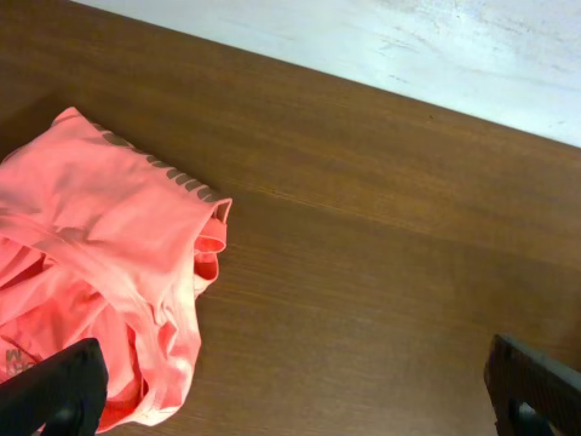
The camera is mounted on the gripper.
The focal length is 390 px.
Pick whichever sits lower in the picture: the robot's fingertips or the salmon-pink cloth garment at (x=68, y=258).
The robot's fingertips

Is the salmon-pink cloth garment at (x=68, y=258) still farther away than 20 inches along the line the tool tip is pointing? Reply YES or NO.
NO

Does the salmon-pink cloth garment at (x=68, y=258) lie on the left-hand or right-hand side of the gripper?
Left

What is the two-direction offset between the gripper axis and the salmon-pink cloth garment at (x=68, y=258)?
6.6 inches left; 3.1 inches down

